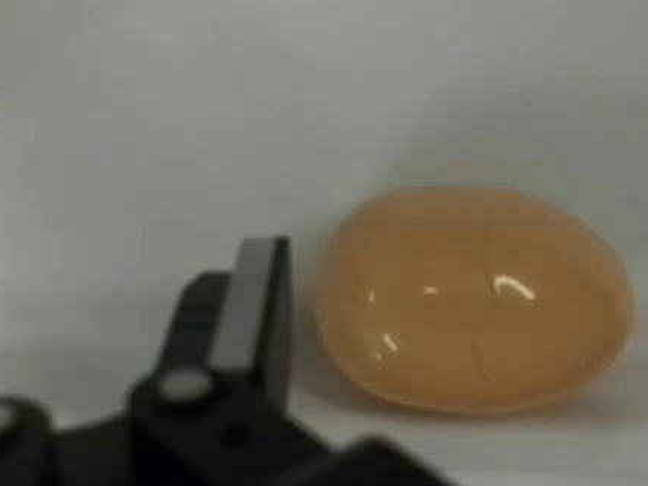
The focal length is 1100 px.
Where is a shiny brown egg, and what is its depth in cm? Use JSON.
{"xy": [472, 286], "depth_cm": 19.7}
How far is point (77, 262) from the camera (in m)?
0.243
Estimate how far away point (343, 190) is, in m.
0.237
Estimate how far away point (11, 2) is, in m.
0.226
